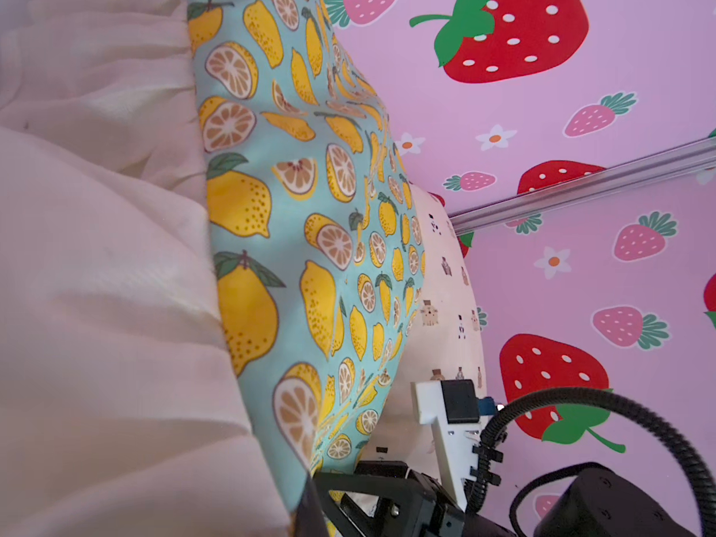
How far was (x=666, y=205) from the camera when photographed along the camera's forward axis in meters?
0.760

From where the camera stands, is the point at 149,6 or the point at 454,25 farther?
the point at 454,25

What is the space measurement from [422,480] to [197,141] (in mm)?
242

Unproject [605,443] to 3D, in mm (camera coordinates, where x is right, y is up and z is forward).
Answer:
(384, -261, 707)

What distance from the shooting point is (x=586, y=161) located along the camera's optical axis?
0.779m

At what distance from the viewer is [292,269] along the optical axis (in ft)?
0.361

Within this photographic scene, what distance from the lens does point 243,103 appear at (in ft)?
0.440

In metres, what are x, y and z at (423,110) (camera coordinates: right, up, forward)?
(0.101, 0.247, 0.668)

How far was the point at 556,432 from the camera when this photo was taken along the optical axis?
747 millimetres

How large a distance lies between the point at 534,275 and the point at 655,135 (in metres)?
0.280

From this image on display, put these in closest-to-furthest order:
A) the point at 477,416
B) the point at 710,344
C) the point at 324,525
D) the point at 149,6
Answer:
the point at 324,525
the point at 149,6
the point at 477,416
the point at 710,344

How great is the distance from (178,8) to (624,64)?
0.643 metres

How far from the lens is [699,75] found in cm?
61.6

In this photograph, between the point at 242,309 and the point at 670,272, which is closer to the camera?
the point at 242,309

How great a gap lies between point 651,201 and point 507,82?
0.354m

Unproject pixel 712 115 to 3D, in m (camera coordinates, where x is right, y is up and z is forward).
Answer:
(0.518, 0.217, 0.683)

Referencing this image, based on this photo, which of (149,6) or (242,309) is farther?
(149,6)

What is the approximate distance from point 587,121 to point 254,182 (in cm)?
72.6

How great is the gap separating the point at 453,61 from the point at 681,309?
50.9cm

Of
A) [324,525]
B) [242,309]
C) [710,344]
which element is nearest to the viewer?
[324,525]

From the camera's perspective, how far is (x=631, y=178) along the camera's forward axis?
0.785 metres

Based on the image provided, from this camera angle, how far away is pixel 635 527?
24.7 centimetres

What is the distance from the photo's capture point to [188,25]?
0.138 meters
